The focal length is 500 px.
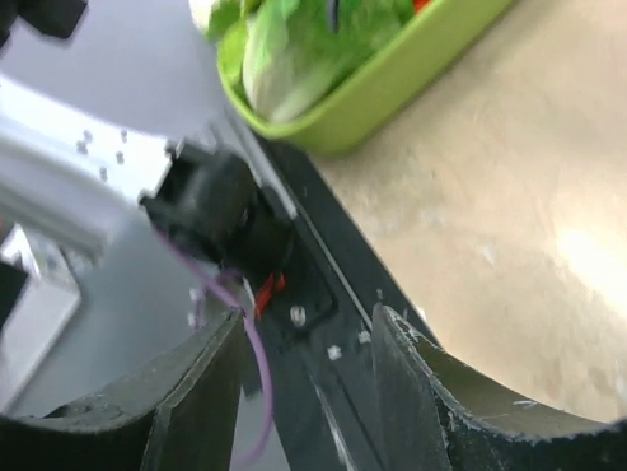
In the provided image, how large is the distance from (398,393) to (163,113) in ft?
2.151

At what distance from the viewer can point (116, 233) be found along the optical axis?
73.7 centimetres

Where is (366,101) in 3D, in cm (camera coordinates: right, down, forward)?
(4.8, -12.1, 46.0)

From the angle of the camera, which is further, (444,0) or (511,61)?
(511,61)

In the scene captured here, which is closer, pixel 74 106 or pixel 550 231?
pixel 550 231

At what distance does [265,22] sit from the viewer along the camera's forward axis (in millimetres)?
433

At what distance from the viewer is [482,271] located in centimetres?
37.1

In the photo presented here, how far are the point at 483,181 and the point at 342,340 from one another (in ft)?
0.568

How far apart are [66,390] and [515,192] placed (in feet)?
1.864

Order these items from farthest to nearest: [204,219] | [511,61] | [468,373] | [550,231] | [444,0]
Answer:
[511,61] > [444,0] > [204,219] > [550,231] > [468,373]

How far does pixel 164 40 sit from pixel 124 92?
8.6 centimetres

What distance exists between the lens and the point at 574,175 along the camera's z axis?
36.5cm

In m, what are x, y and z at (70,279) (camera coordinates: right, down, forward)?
(-0.353, 0.064, 0.719)

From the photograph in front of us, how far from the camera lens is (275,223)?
477 millimetres

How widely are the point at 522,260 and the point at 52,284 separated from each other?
0.598 metres

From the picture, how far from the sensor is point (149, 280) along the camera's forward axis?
622mm

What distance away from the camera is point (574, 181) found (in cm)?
36.2

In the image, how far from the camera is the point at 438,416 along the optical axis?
0.236 feet

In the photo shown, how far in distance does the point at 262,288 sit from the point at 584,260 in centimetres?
27.8

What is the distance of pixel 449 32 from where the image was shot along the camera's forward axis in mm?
449

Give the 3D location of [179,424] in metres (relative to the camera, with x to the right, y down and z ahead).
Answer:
(-0.022, 0.031, 0.079)

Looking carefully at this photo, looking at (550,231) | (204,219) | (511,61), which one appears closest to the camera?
(550,231)

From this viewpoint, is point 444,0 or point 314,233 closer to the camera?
point 444,0
